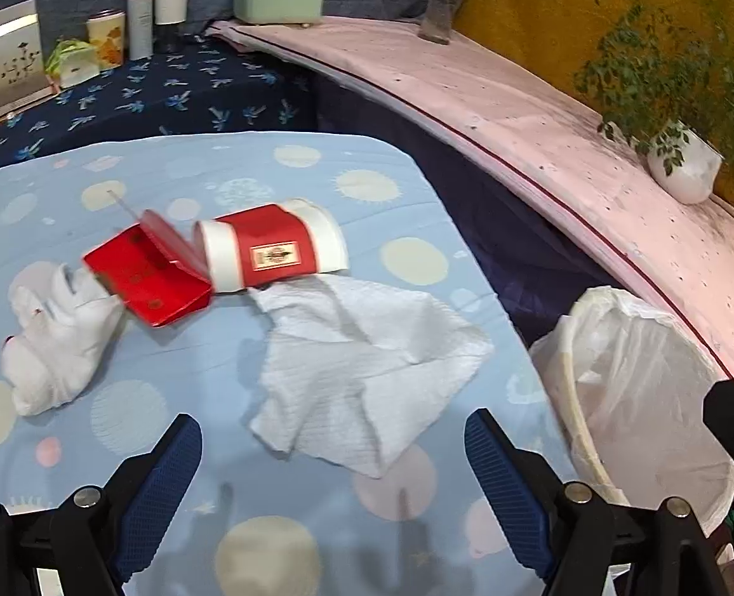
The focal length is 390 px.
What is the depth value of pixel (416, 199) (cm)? 37.2 cm from the camera.
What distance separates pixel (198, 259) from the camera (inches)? Roughly 8.6 in.
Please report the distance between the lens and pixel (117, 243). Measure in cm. 23.2 cm.
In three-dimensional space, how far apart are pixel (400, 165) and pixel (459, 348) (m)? About 0.264 m apart.
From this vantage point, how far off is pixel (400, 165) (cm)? It's about 42.1 cm away.
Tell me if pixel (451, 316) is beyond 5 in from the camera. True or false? True.
